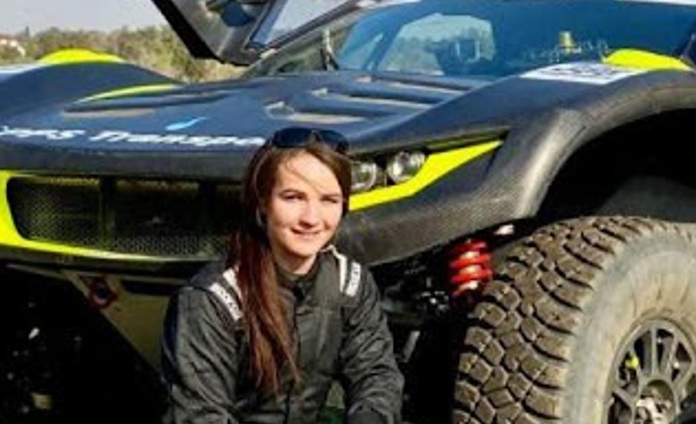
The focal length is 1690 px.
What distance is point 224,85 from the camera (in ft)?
17.3

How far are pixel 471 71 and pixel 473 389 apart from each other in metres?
1.77

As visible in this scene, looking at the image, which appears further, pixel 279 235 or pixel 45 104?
pixel 45 104

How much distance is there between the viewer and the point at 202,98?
4915 mm

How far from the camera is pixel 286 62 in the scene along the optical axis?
5929mm

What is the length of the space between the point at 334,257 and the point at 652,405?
0.97 meters

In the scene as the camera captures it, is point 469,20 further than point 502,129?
Yes

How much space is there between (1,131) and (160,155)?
0.70 m

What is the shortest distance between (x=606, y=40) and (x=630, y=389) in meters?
1.60

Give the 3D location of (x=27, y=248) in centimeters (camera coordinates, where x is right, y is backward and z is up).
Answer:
(-82, -444, -9)

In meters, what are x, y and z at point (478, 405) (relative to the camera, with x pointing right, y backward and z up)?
(0.31, -3.95, -0.45)

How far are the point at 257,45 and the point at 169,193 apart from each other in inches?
70.3

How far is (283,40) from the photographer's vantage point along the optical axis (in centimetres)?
594

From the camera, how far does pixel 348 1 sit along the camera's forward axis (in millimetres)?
5953

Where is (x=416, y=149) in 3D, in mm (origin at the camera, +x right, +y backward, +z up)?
(160, -3934, 147)

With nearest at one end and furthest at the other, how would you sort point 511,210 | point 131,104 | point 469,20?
1. point 511,210
2. point 131,104
3. point 469,20

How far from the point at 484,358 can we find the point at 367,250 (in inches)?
15.2

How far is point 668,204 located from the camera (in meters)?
4.96

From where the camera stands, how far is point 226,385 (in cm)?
389

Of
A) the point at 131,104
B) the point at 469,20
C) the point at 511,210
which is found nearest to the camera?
the point at 511,210

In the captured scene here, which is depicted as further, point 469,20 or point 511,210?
point 469,20

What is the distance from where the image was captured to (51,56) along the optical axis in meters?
5.46

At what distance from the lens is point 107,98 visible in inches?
200
